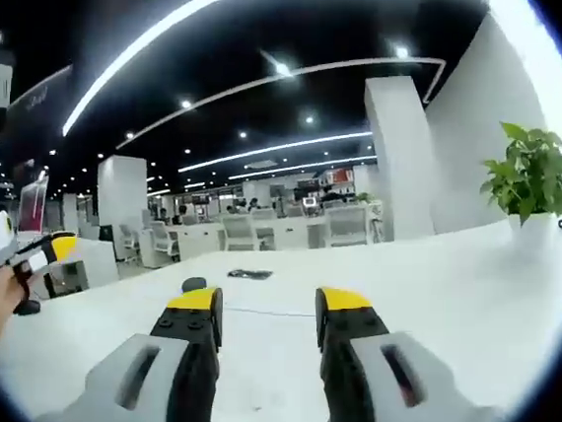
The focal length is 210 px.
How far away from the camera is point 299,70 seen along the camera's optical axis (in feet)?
7.235

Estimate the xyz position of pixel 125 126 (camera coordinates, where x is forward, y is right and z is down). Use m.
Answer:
(2.943, -2.971, -1.595)

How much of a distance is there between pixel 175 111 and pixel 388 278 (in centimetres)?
361.8

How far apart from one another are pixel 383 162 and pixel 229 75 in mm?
2414

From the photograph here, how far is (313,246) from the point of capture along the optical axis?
237.5 centimetres

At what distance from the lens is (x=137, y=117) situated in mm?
2816

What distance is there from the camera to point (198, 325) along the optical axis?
0.227ft

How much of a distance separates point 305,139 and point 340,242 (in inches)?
122.81

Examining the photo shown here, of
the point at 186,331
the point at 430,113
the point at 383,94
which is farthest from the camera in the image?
the point at 430,113

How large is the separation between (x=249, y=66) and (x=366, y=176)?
3573mm

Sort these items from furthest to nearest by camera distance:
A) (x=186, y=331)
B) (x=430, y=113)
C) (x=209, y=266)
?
(x=430, y=113) → (x=209, y=266) → (x=186, y=331)

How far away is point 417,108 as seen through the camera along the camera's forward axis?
2029mm

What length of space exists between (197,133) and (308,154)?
8.515 feet

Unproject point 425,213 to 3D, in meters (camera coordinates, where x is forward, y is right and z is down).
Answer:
(2.096, 1.759, 0.053)

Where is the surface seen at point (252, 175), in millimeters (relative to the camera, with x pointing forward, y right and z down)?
(4649, -634, -815)

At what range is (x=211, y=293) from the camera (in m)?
0.099

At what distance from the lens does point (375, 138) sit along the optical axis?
2.688 m

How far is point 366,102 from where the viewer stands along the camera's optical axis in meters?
2.653

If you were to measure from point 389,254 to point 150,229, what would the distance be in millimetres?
3660

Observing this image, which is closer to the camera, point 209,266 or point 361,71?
point 209,266

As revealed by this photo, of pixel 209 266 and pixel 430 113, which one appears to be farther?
pixel 430 113

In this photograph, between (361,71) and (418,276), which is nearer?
(418,276)

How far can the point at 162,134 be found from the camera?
12.318 ft
